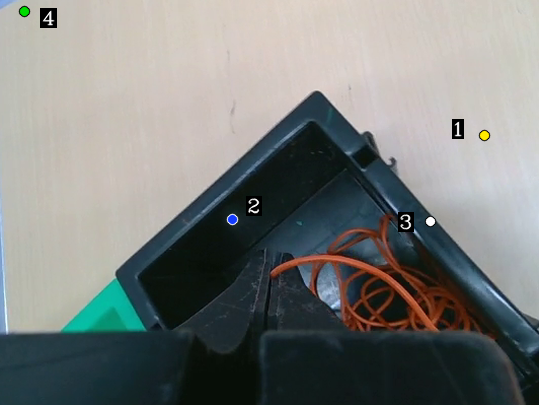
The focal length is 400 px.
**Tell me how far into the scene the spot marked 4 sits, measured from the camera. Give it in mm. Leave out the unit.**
349

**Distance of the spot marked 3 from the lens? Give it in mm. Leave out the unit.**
136

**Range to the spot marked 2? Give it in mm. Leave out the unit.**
187

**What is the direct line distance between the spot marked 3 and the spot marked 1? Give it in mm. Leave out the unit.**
95

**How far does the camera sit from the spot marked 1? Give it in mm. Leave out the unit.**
200

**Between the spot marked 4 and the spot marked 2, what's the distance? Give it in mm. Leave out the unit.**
302

